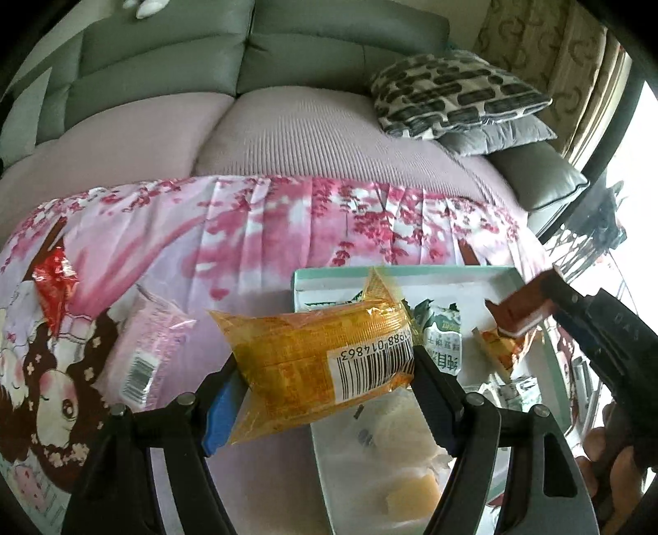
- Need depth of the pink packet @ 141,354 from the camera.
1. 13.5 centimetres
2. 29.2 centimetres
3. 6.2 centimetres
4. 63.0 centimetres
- 1. 13.5 centimetres
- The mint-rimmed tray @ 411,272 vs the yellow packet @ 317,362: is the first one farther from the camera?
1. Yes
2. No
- 1. Yes
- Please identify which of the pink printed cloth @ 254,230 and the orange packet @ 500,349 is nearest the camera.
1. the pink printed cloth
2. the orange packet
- 2. the orange packet
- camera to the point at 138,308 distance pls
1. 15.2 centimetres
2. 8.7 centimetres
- 1. 15.2 centimetres
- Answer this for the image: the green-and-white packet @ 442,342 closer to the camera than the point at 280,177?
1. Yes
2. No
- 1. Yes
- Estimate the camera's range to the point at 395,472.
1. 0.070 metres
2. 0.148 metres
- 2. 0.148 metres
